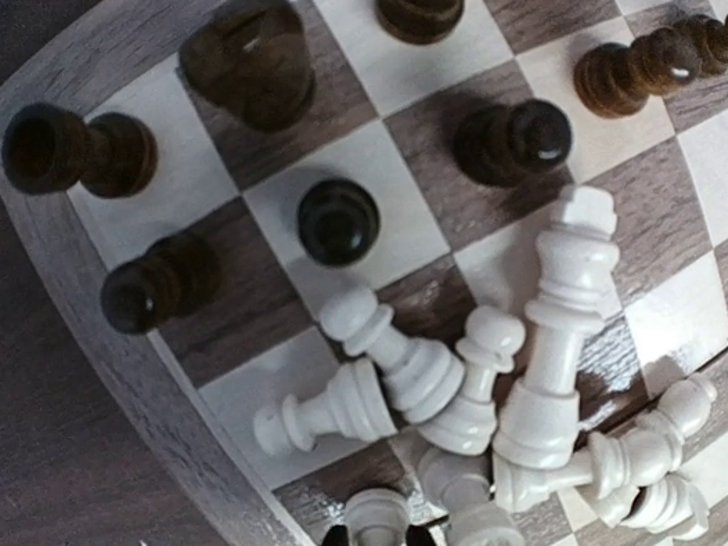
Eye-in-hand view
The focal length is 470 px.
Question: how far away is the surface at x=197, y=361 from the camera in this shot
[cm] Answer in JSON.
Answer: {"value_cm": 9.3}

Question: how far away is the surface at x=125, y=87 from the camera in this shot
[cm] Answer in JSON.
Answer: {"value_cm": 8.3}

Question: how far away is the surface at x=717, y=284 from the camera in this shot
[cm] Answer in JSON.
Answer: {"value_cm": 9.4}

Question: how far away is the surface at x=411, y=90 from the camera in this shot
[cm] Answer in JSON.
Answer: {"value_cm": 8.5}

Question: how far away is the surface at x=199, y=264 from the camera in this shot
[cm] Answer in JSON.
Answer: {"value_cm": 8.2}

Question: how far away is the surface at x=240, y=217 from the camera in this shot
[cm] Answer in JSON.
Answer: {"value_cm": 8.9}

